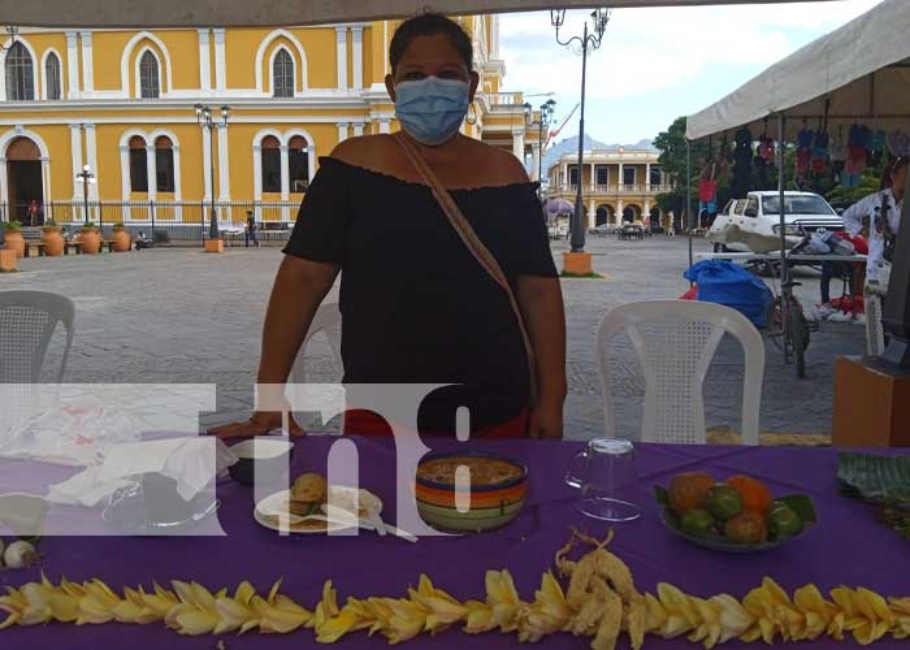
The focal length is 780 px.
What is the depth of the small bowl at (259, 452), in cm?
171.4
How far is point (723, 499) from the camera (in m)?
1.401
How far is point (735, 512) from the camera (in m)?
1.401
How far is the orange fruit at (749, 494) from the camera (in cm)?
144.5
